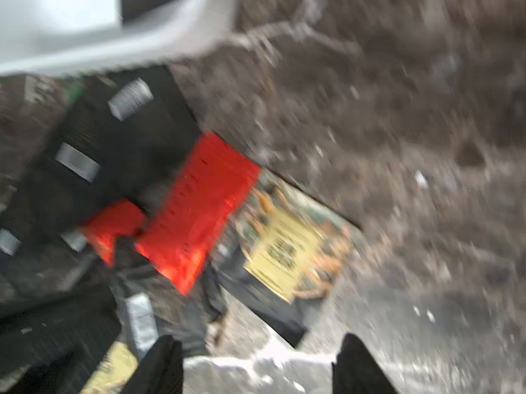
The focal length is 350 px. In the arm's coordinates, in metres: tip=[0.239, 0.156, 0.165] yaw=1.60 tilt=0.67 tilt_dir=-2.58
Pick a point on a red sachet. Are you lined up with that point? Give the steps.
Red sachet: at (217, 180)
Going straight down, the gripper lands at: (340, 248)
Gap right in the picture ≈ -0.088 m
Gap up in the picture ≈ 0.043 m
Picture right, in the arm's axes = (cos(yaw), sin(yaw)) = (cos(1.60), sin(1.60)) = (-0.029, 1.000)
Picture up, in the arm's axes = (-sin(yaw), cos(yaw)) = (-1.000, -0.029)
Move = gap right × picture right + gap up × picture up = -0.088 × (-0.029, 1.000) + 0.043 × (-1.000, -0.029) = (-0.040, -0.089) m
New position = tip + move = (0.239, 0.156) + (-0.040, -0.089) = (0.199, 0.067) m
Distance to move = √((-0.040)² + (-0.089)²) = 0.098 m
Lined up (within 0.02 m)? 0.098 ≥ 0.02, so no
